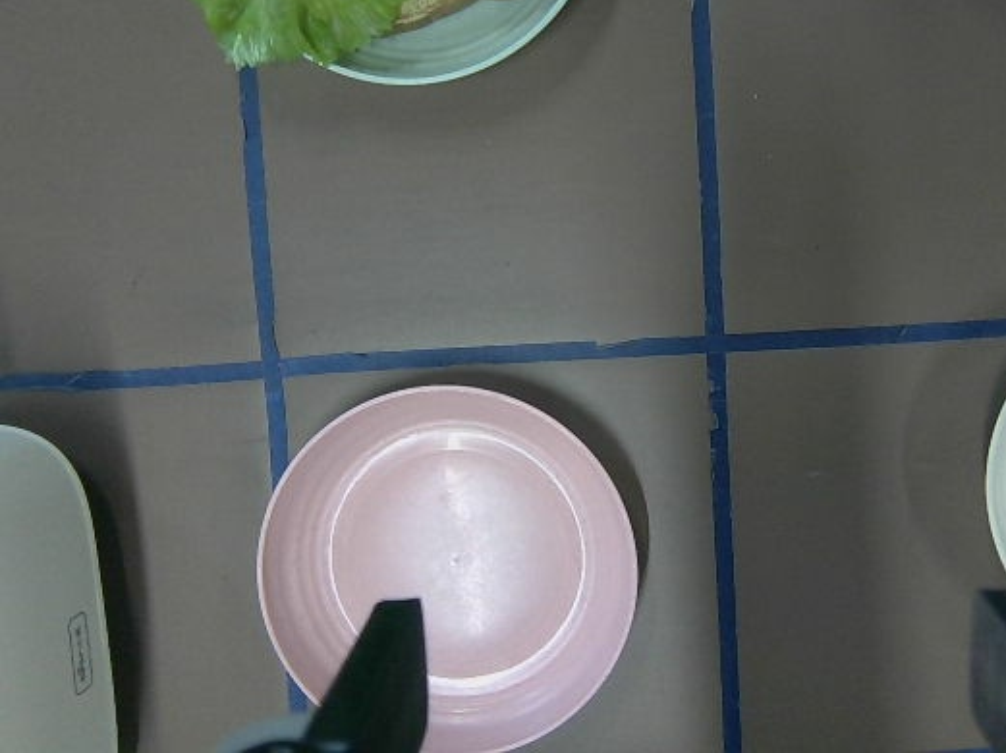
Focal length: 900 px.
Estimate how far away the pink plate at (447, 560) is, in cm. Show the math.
Actual size ≈ 20.4 cm
Edge pixels: (277, 488), (624, 644)
Size in the image = √((624 − 277)² + (644 − 488)²) = 380 px
Depth = focal length × actual size / size in the image = 900 × 20.4 / 380 = 48.3 cm
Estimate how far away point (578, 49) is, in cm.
48.1
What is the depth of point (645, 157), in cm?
48.5
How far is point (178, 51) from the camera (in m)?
0.48
